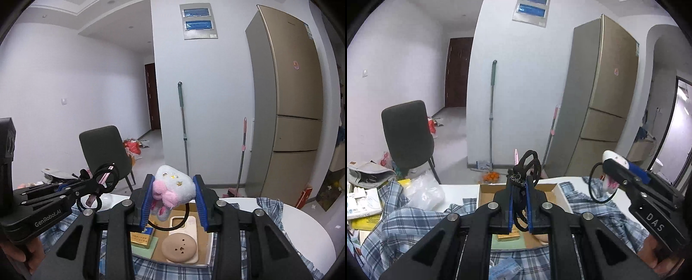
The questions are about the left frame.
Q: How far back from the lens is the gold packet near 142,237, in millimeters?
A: 260 mm
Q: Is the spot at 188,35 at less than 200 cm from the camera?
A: yes
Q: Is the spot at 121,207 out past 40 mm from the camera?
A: yes
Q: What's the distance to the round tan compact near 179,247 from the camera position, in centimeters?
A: 22.9 cm
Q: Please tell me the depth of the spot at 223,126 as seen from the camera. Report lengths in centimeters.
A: 120.0 cm
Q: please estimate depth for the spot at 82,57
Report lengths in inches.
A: 54.9 in
